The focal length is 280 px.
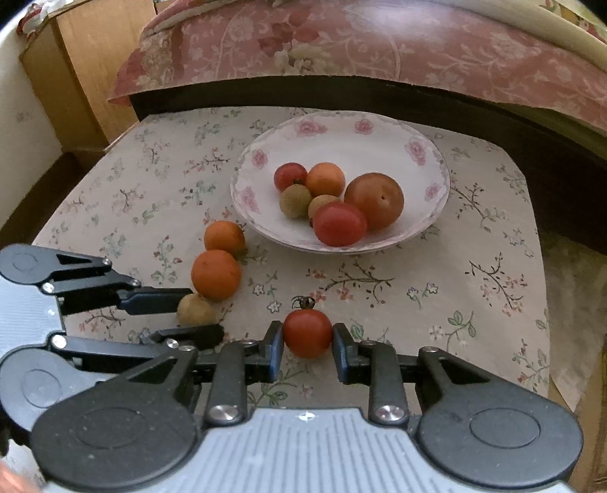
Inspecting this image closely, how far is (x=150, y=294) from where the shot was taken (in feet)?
0.53

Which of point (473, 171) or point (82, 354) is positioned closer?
point (82, 354)

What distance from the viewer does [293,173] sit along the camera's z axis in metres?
0.22

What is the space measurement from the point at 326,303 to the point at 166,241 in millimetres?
159

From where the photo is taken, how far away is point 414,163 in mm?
236

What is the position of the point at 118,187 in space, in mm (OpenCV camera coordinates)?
(-245, -100, 302)

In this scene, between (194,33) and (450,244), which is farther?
(194,33)

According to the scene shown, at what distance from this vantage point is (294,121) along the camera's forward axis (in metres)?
0.27

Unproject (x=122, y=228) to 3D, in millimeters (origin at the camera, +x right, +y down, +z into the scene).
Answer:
(-197, -37, 258)

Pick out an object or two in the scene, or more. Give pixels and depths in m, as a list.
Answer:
- tan fruit (195, 309): 0.174 m
- red tomato (307, 333): 0.135 m
- worktop (474, 228): 0.208 m
- plate (429, 167): 0.220 m

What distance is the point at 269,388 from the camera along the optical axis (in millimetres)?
164

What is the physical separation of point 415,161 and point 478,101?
0.431 feet

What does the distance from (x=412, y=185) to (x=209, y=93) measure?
33.4 cm

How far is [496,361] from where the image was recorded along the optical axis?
0.488 feet

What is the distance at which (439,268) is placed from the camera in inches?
7.62

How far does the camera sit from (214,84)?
34.2cm

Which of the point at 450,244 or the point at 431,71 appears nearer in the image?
the point at 450,244

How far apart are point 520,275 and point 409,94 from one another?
0.755ft
